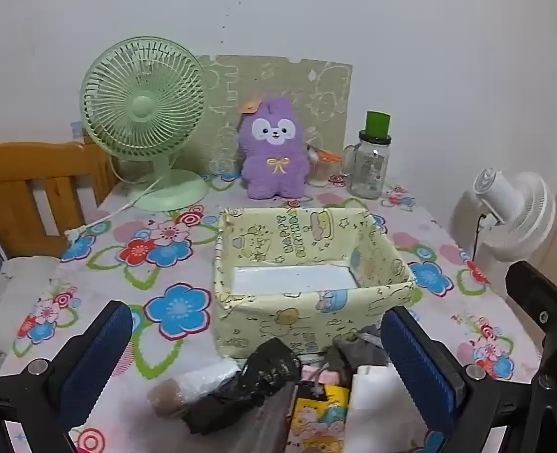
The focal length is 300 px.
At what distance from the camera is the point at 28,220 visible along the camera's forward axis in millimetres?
662

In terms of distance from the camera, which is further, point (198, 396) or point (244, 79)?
point (244, 79)

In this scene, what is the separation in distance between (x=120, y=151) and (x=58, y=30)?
1.363 feet

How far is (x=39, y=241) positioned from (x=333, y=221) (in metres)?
0.86

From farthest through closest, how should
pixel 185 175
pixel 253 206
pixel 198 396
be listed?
1. pixel 185 175
2. pixel 253 206
3. pixel 198 396

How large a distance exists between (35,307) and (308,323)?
14.08 inches

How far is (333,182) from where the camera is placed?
709mm

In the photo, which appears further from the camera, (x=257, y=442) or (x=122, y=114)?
(x=122, y=114)

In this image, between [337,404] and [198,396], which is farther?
[198,396]

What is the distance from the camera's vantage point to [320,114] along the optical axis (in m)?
0.67

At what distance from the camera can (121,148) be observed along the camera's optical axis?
443 millimetres

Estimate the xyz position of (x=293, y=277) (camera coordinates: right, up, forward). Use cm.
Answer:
(2.0, -6.9, 39.9)

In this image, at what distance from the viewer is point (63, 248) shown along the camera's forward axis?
28.79 inches

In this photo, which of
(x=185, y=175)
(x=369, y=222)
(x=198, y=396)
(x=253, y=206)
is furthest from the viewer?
(x=185, y=175)

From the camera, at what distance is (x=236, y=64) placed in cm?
58.7

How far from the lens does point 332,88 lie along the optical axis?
642mm

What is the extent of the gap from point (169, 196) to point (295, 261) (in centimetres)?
29.5

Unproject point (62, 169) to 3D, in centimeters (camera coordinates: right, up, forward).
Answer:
(-54.0, 14.1, 60.3)

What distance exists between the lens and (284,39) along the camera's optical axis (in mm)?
570

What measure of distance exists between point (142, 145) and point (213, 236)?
0.634 ft

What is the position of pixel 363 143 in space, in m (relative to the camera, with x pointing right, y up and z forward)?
(0.181, 0.172, 0.599)

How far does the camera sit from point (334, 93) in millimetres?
650

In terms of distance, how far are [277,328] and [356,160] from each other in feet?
1.51
